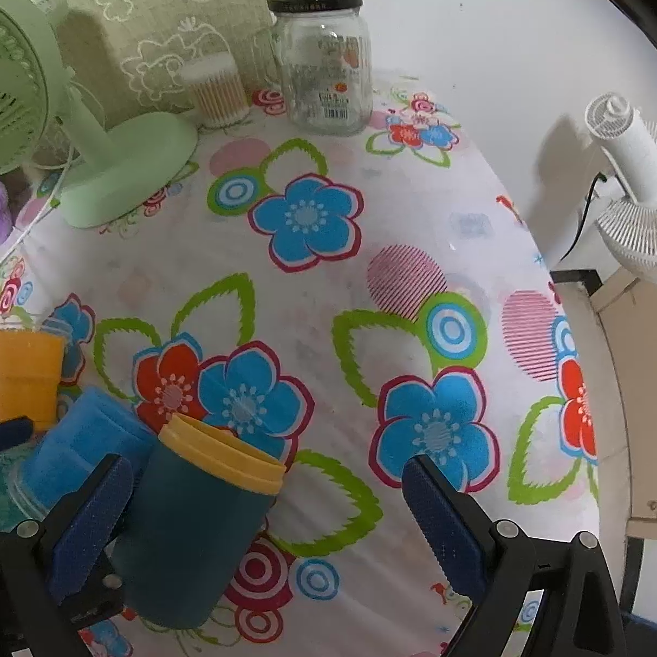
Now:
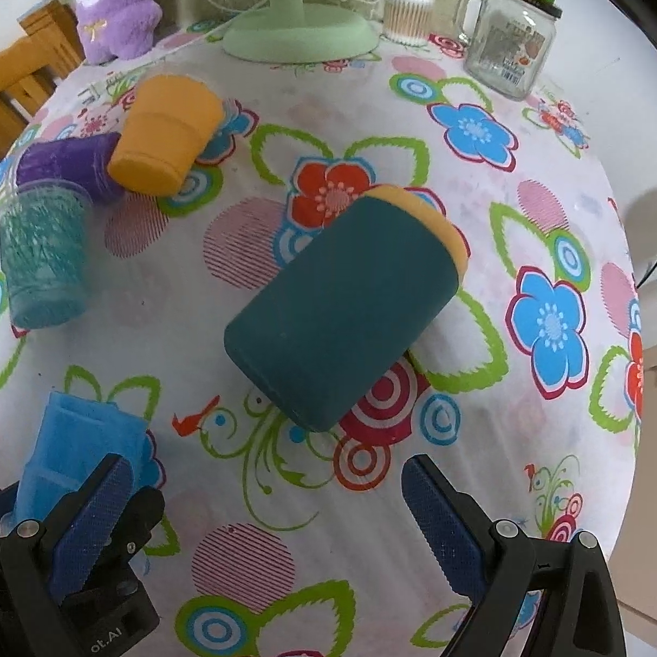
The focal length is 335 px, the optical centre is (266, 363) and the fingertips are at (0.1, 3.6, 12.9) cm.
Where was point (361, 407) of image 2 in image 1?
[243, 586]
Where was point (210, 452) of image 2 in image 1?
[151, 629]
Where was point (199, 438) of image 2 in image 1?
[140, 621]
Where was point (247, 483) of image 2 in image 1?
[183, 646]
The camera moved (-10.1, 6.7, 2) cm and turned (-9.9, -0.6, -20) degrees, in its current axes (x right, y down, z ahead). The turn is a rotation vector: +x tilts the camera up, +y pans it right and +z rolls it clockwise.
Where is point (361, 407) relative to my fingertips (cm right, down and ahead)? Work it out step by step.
Same point in image 1: (243, 586)
Lens distortion: too large to triangulate
Estimated depth ~ 16.6 cm
Right of the camera ~ 4.9 cm
Down from the camera ~ 2.3 cm
From the fingertips = (right, down, depth) - fingertips = (4.9, 2.3, 16.6) - (0.1, 3.6, 12.9) = (4.8, -1.3, 3.7) cm
Is that point where the fingertips would close? no
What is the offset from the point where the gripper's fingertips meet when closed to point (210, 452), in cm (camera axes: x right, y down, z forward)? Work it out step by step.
Same point in image 1: (151, 629)
Lens distortion: too large to triangulate
Estimated depth ~ 17.4 cm
Right of the camera ~ -3.0 cm
Down from the camera ~ 4.8 cm
From the fingertips = (right, down, depth) - fingertips = (-3.0, 4.8, 17.4) - (0.1, 3.6, 12.9) = (-3.1, 1.2, 4.5) cm
Is that point where the fingertips would close? no
